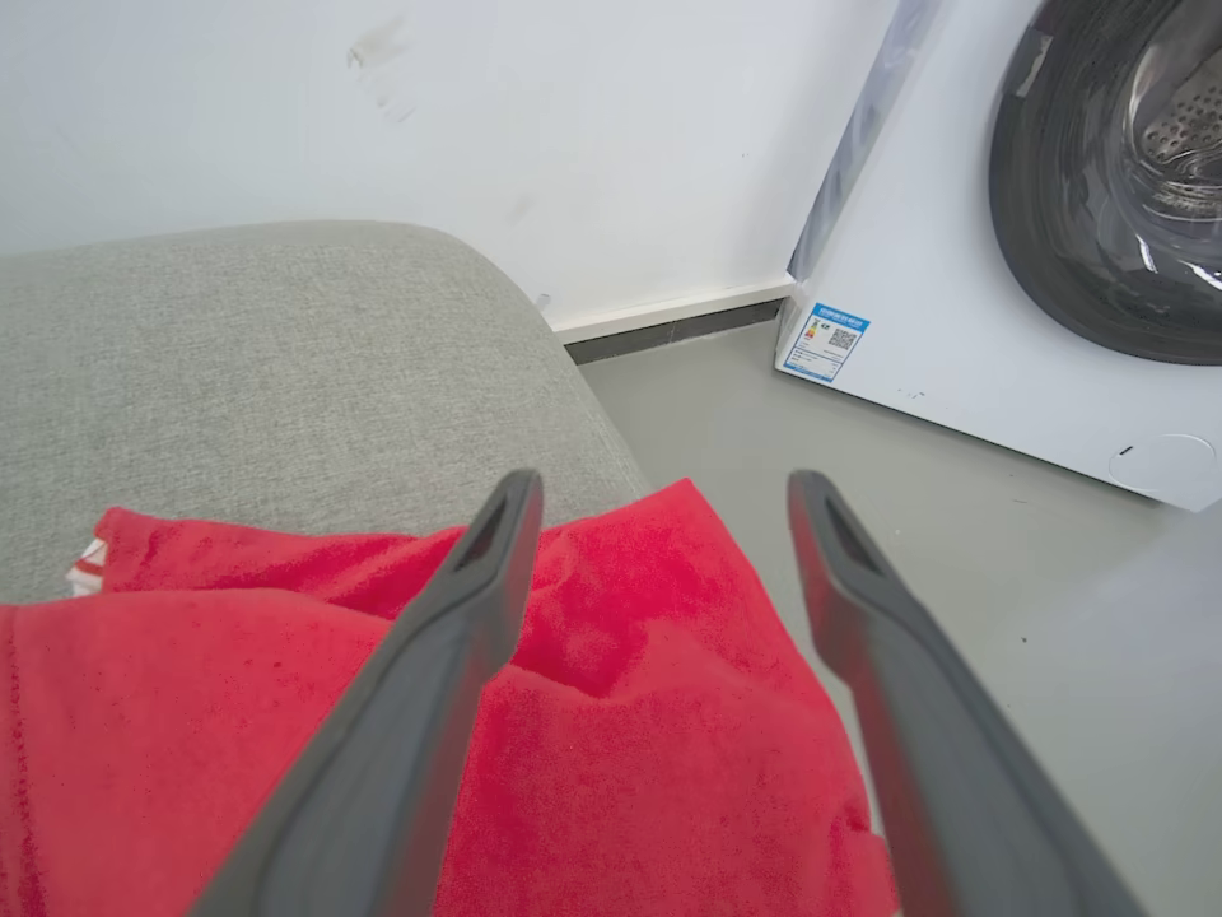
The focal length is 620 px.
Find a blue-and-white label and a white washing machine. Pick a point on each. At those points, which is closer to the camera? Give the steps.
Blue-and-white label: pixel (833, 329), depth ≈ 78.2 cm
White washing machine: pixel (1133, 265), depth ≈ 59.2 cm
Depths: 59.2 < 78.2
Closer to the camera: white washing machine
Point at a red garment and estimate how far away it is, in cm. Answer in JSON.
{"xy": [120, 708], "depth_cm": 12.8}
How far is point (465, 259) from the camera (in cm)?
33.9
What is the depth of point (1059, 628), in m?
0.661
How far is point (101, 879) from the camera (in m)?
0.112
